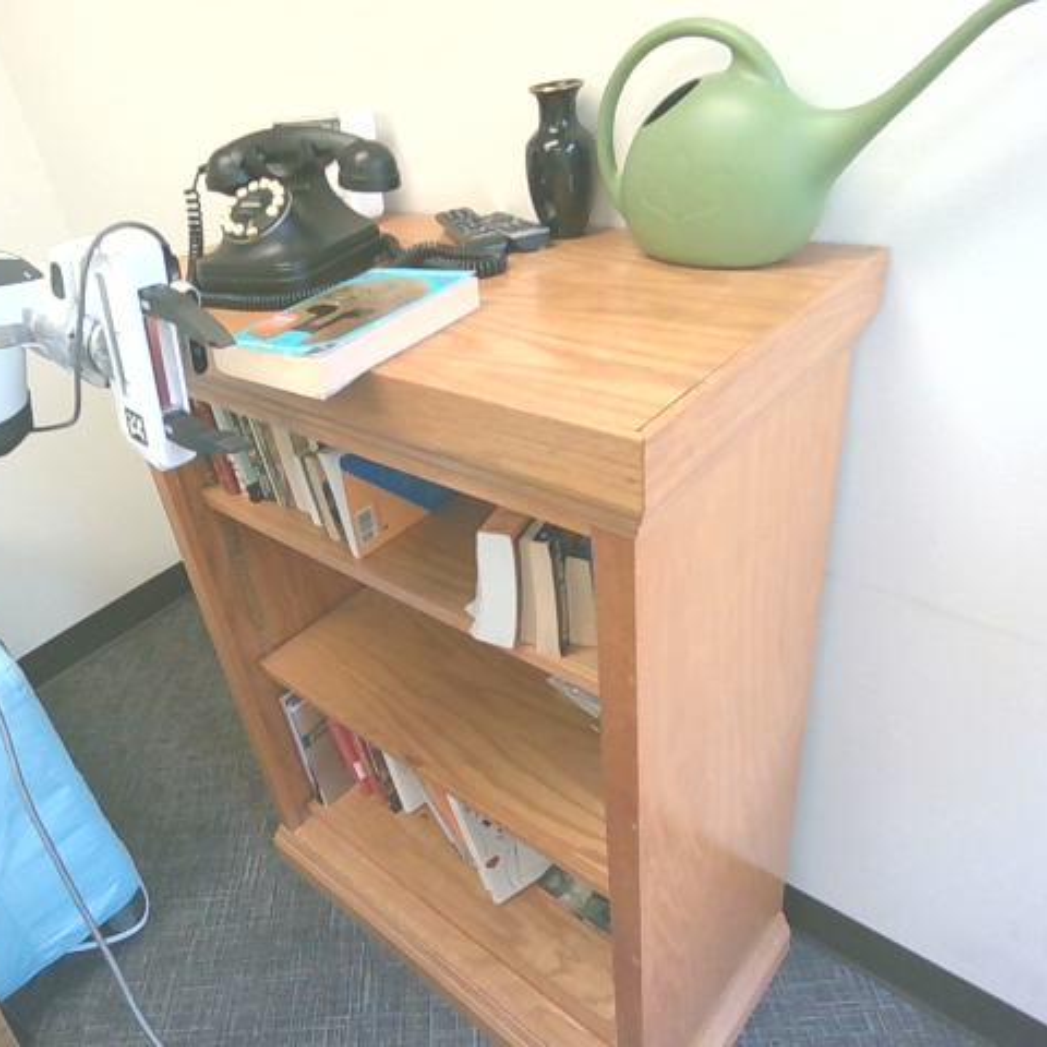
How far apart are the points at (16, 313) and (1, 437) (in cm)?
11.0
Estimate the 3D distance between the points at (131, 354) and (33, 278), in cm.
13.0
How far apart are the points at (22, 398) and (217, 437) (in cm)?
21.8
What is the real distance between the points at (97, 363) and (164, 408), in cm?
6.8
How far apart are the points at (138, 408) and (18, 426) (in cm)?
12.4
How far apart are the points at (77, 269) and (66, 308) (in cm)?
3.9
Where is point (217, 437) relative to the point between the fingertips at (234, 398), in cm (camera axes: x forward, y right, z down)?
3.2, -2.1, 2.7
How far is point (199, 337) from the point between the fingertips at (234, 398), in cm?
5.2
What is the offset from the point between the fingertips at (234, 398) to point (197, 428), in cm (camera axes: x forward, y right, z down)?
4.5, -4.0, 1.8
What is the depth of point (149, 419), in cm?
73.3
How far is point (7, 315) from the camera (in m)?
0.73
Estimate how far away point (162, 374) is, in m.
0.72
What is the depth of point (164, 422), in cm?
73.3
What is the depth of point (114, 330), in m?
0.71
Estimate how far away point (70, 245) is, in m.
0.70
